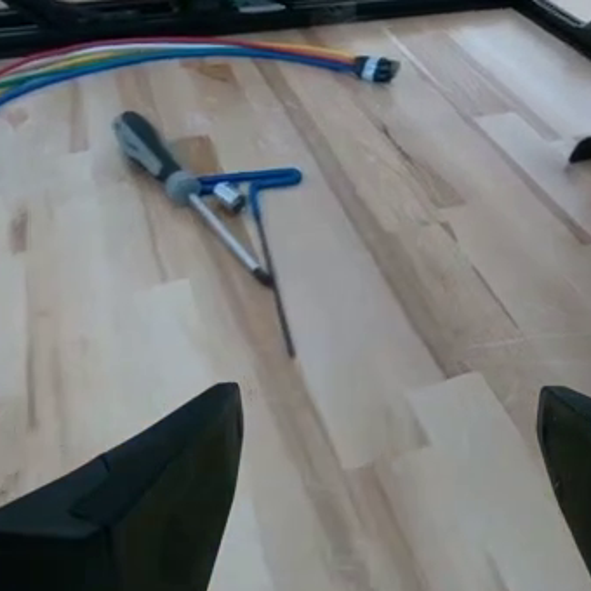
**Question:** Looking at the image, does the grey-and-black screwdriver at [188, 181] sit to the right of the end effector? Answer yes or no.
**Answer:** No

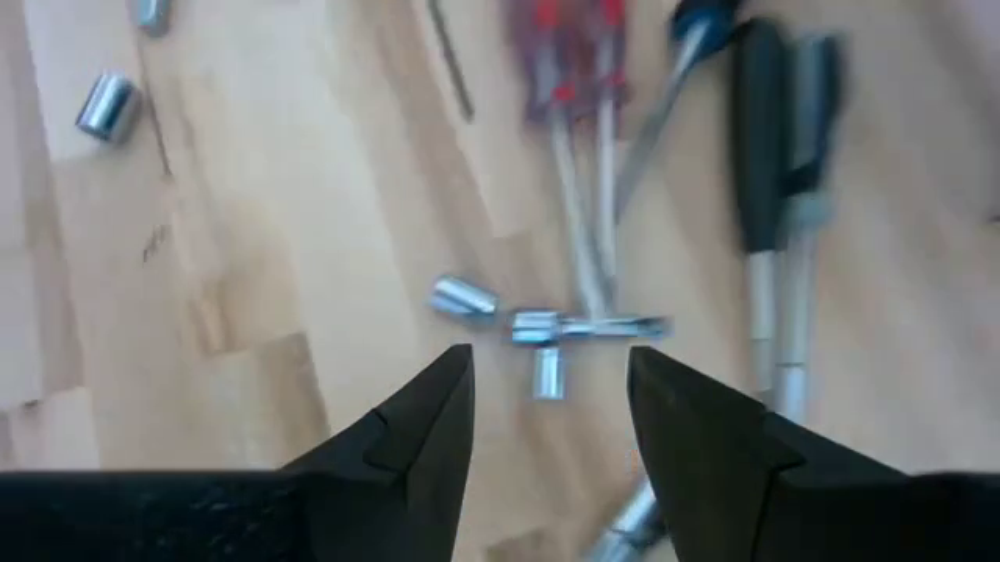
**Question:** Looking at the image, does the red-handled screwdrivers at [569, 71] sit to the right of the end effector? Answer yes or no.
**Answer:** Yes

